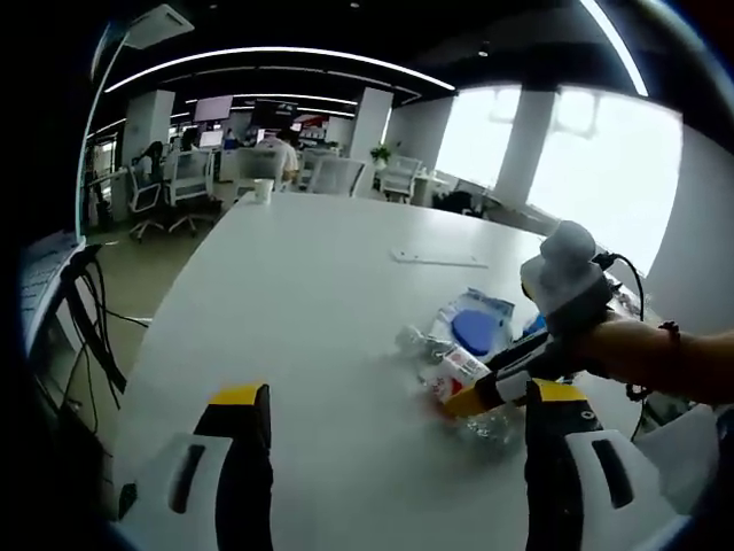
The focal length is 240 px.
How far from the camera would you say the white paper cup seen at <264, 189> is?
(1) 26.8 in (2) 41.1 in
1
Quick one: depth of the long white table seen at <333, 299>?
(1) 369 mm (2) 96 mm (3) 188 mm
1
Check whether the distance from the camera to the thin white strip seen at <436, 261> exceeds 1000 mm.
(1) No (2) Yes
1
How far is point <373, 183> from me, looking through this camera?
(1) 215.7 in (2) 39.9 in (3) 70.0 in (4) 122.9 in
4
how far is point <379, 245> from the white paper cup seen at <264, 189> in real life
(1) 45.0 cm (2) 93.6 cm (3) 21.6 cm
1
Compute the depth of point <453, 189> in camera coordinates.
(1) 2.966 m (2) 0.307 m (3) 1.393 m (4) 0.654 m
1
